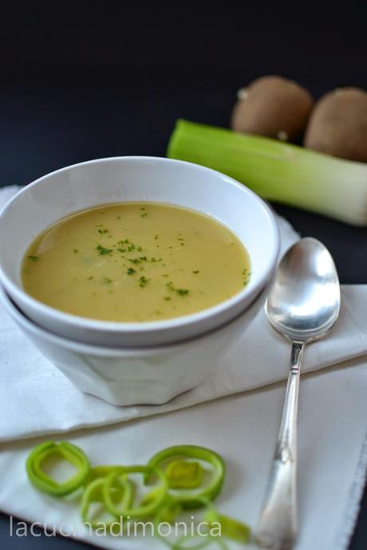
How much farther the spot at 348,164 is than the spoon bowl @ 305,292 from the camera: 15.0cm.
Of the leek ring on cloth @ 199,455 and the brown potato @ 272,108, the shallower in depth is the leek ring on cloth.
The distance of the leek ring on cloth @ 199,455 from the leek and potato soup @ 135,263 is about 11.1cm.
The vector from the spoon handle @ 283,471 to the brown potato @ 272,108 has a length of 36.8cm.
Measured from the camera, the leek and potato soup @ 135,263 is 62.6cm away.
The photo places the spoon handle at a depth of 56.9cm.
